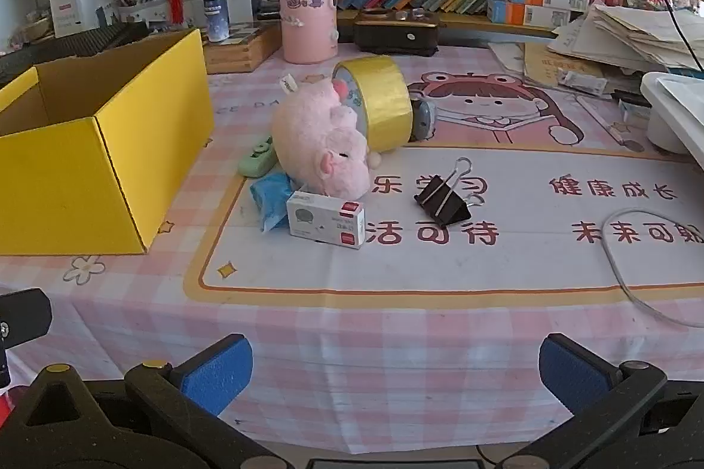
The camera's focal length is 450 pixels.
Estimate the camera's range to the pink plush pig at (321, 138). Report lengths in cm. 33.0
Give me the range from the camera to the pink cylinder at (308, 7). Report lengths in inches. 22.6
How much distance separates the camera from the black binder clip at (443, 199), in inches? 13.4
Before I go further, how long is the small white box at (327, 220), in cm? 5.8
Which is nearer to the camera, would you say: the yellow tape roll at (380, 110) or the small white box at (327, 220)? small white box
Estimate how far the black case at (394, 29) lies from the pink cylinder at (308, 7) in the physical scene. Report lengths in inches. 5.5
